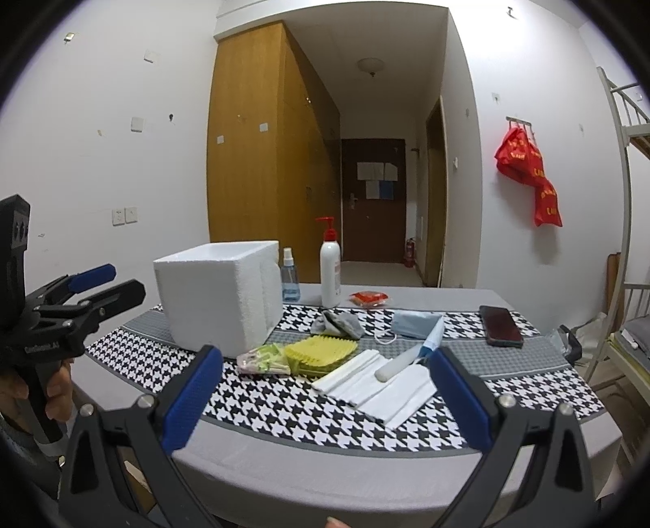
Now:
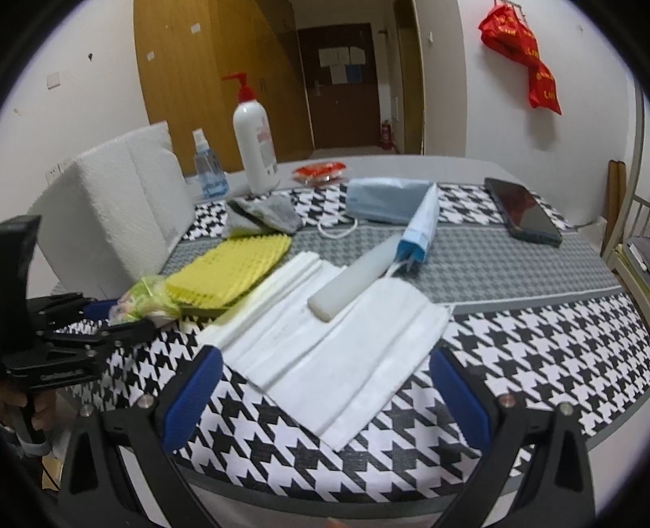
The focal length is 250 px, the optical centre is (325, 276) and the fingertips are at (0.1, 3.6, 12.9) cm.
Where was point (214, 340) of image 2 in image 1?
[325, 385]
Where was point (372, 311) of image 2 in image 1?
[407, 377]
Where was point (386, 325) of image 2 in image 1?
[414, 383]
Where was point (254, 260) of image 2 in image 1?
[342, 350]
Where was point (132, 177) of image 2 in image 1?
[261, 280]
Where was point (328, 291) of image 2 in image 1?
[384, 368]
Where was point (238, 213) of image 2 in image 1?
[328, 320]
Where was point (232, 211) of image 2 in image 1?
[325, 318]
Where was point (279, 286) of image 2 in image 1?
[358, 364]
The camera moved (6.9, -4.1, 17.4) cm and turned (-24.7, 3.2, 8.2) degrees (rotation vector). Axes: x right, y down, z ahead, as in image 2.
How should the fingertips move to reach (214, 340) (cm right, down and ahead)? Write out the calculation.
Same point in image 1: (325, 385)
Lens distortion: too large to triangulate
Depth ≈ 15.5 cm
Right of the camera ≈ -7.6 cm
Down from the camera ≈ 4.4 cm
From the fingertips = (right, down, depth) - fingertips = (-7.6, 4.4, 15.5) - (0.1, 3.6, 12.9) = (-7.7, 0.8, 2.6) cm
Between the fingers? no
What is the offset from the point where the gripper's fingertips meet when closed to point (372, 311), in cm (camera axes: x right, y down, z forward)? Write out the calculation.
Same point in image 1: (407, 377)
Lens distortion: too large to triangulate
Depth ≈ 15.8 cm
Right of the camera = (x - centre x) × depth / focal length = (372 - 325) × 15.8 / 250 = 3.0 cm
Down from the camera = (y - centre y) × depth / focal length = (311 - 276) × 15.8 / 250 = 2.2 cm
From the fingertips = (right, down, depth) - fingertips = (3.0, 2.2, 15.8) - (0.1, 3.6, 12.9) = (2.9, -1.4, 2.9) cm
Between the fingers? no
